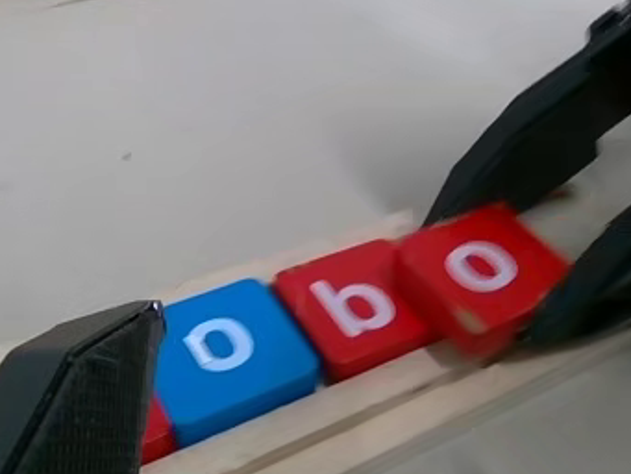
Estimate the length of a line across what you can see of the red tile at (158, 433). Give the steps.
Physical size ≈ 1.1 cm
Endpoints: (158, 400), (158, 458)
Apparent size = 458 - 400 = 58 px
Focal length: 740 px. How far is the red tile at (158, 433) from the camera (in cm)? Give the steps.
Distance from the camera = focal length × physical size / apparent size = 740 × 1.1 / 58 = 14.0 cm
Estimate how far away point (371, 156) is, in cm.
21.9
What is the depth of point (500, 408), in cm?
15.2
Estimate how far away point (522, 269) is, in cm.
15.6
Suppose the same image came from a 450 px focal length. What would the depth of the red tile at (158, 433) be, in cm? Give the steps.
Distance from the camera = focal length × physical size / apparent size = 450 × 1.1 / 58 = 8.5 cm
